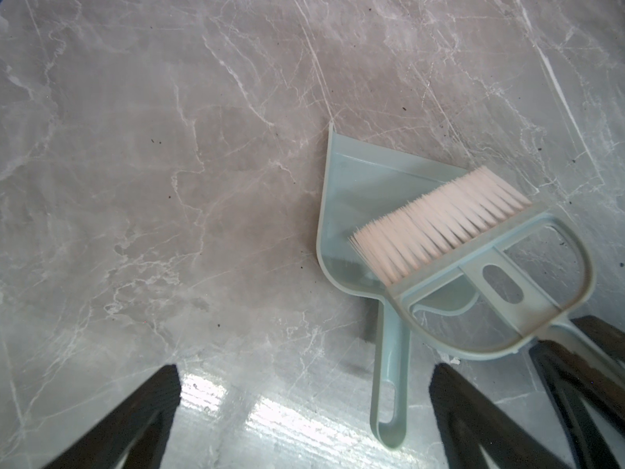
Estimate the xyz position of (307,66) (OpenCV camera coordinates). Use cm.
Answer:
(-0.5, -12.7, 21.0)

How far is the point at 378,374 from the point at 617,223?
0.260m

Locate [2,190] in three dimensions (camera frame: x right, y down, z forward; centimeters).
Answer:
(-20.6, -2.8, 16.9)

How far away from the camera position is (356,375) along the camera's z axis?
192 mm

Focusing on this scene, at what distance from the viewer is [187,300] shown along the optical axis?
18.0 centimetres

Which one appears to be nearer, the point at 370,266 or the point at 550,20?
the point at 370,266

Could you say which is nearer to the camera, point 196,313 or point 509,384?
point 196,313

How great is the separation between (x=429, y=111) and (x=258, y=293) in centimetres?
19.6

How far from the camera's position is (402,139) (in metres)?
0.216

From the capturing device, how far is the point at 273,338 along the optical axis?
0.610 feet

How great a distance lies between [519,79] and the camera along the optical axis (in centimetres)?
24.0

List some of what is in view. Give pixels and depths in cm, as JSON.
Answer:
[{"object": "hand brush", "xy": [443, 219], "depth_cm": 16.5}, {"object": "dustpan", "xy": [355, 190], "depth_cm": 20.6}]

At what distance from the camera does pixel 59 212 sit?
17.3 cm

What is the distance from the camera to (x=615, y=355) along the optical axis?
4.40 inches

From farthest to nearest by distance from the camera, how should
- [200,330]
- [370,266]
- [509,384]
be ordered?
[509,384], [200,330], [370,266]

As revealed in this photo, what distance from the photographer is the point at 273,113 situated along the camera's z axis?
7.95 inches

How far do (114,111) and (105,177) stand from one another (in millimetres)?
46

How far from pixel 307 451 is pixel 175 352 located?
0.360 ft
